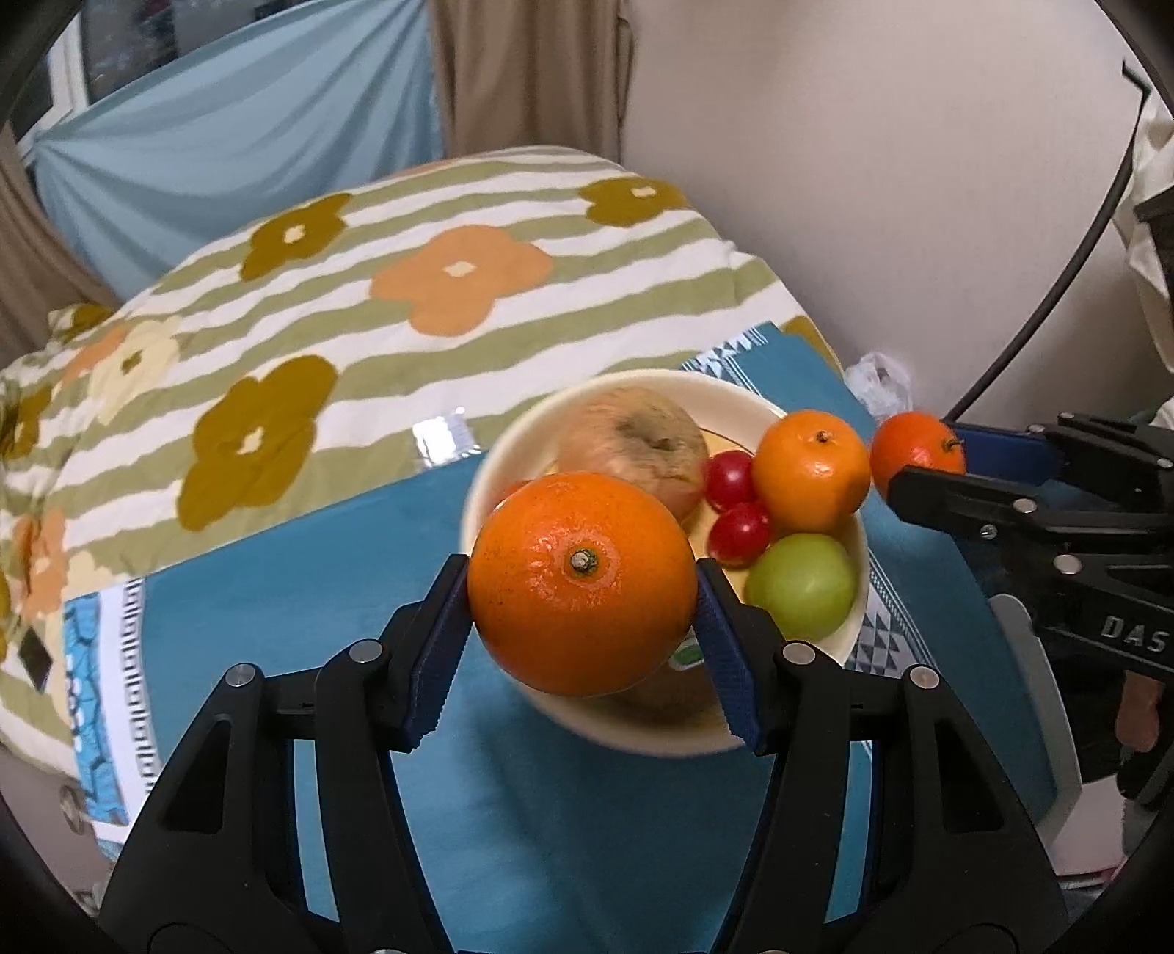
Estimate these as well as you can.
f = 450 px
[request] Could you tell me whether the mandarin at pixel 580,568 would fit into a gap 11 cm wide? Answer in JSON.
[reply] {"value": true}
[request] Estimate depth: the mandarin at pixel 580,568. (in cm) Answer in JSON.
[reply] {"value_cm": 8.8}
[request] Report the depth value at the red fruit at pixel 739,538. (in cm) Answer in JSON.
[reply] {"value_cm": 19.9}
